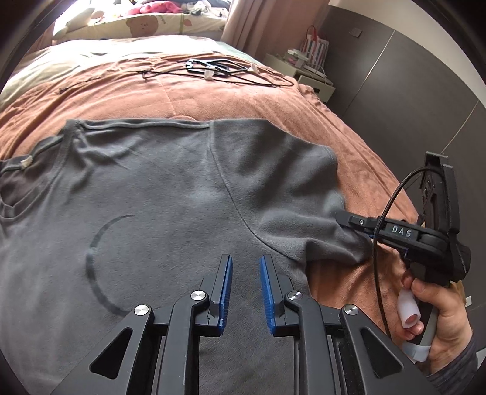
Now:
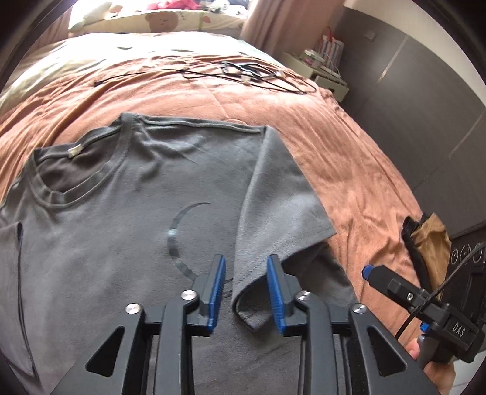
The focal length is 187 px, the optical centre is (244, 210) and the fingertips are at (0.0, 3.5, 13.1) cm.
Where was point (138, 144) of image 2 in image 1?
[74, 152]
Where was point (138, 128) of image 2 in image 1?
[76, 135]
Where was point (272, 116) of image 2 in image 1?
[228, 109]
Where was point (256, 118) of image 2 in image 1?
[208, 113]
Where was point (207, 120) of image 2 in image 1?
[149, 119]
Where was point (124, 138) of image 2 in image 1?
[64, 146]
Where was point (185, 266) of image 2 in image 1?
[100, 291]
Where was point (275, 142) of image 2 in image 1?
[224, 137]
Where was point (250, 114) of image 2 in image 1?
[203, 109]
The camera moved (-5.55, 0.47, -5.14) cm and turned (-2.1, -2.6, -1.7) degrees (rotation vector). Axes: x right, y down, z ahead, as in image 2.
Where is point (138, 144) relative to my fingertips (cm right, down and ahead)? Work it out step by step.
In image 1: (74, 152)
Lens distortion: too large to triangulate
Depth by eye ≈ 20.3 cm
Right of the camera ≈ -13.7 cm
Down from the camera ≈ -8.6 cm
Offset = (right, down, depth) - fingertips = (-13.7, -8.6, 20.3) - (0.0, 3.5, 13.1) = (-13.7, -12.1, 7.2) cm
If I closed now, would that point be between the fingertips? no
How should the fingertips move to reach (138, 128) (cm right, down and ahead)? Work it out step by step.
In image 1: (76, 135)
Lens distortion: too large to triangulate
Depth by eye ≈ 20.6 cm
Right of the camera ≈ -14.4 cm
Down from the camera ≈ -11.1 cm
Offset = (right, down, depth) - fingertips = (-14.4, -11.1, 20.6) - (0.0, 3.5, 13.1) = (-14.4, -14.6, 7.5) cm
If I closed now, would that point be between the fingertips? no
